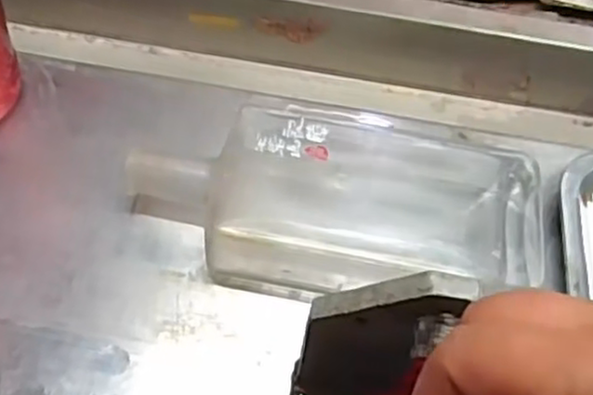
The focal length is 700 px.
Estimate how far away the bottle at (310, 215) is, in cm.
39.1
